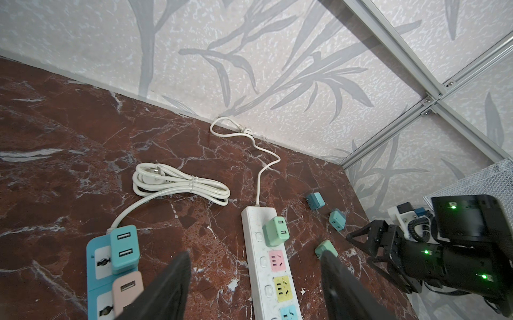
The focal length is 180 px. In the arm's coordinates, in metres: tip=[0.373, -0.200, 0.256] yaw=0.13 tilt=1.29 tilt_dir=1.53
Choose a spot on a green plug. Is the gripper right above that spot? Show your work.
Green plug: pixel (276, 235)
Going straight down, the gripper lands at: (159, 316)
Error right in the image ≈ 0.152 m
Error up in the image ≈ 0.109 m
Image right, in the arm's axes = (cos(yaw), sin(yaw)) = (cos(0.13), sin(0.13)) = (0.992, 0.130)
Image up, in the arm's axes = (-sin(yaw), cos(yaw)) = (-0.130, 0.992)
Move = error right × image right + error up × image up = 0.152 × (0.992, 0.130) + 0.109 × (-0.130, 0.992) = (0.137, 0.128) m
New position = tip + move = (0.373, -0.200) + (0.137, 0.128) = (0.510, -0.072) m
Distance to move = √(0.137² + 0.128²) = 0.187 m
Lined up (within 0.02 m)? 0.187 ≥ 0.02, so no
